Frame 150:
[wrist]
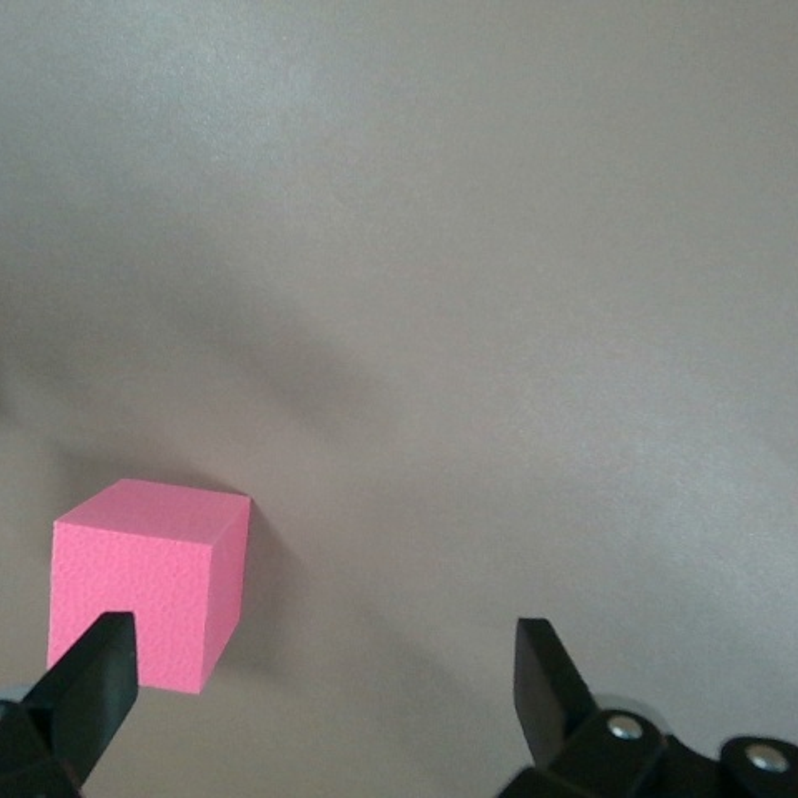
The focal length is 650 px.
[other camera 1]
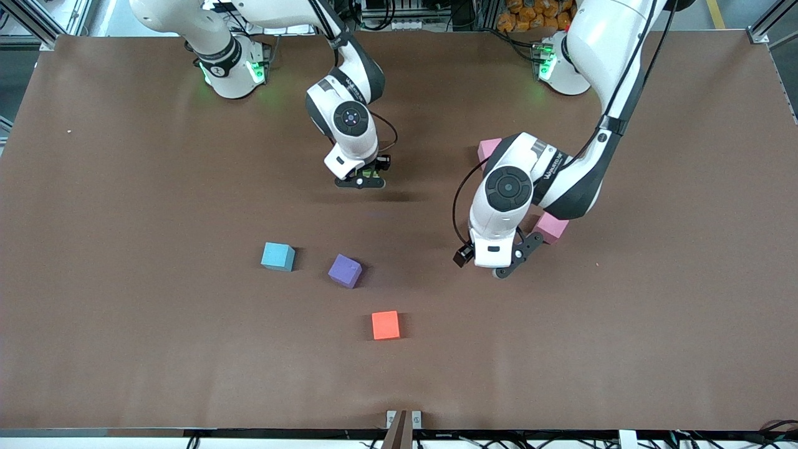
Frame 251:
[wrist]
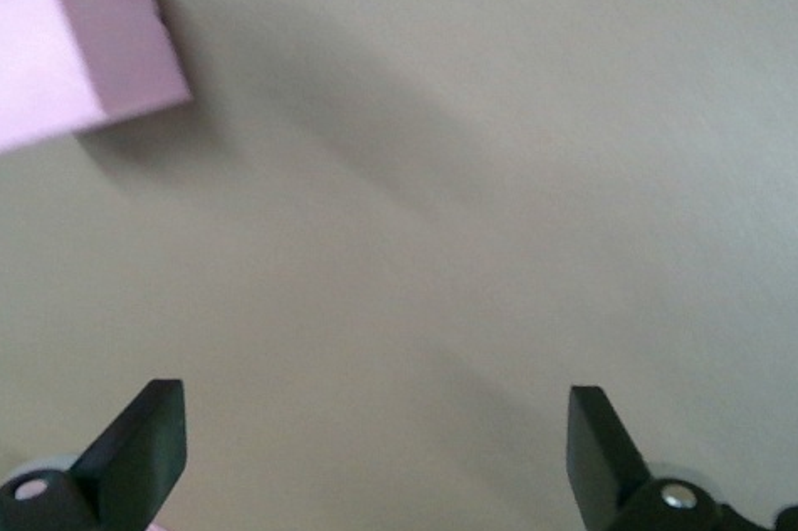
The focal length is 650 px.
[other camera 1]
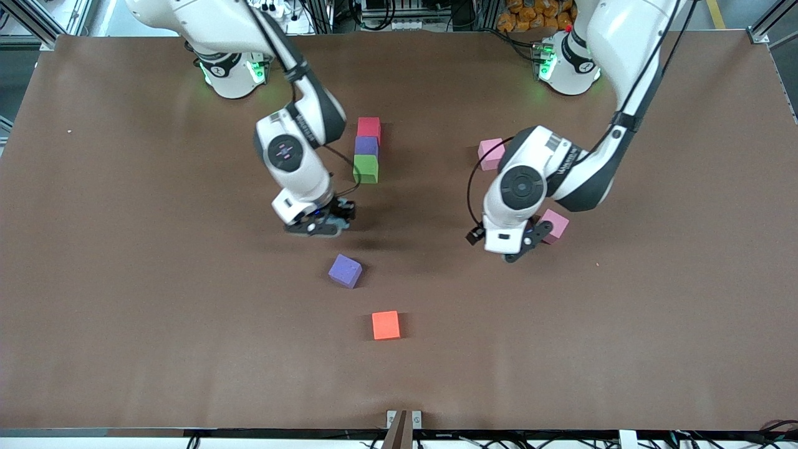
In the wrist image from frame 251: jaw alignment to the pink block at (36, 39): 112 mm to the left, 100 mm up
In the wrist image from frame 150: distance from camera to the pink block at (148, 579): 233 mm
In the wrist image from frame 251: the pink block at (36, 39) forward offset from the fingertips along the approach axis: 51 mm
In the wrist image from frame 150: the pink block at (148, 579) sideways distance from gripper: 69 mm to the left
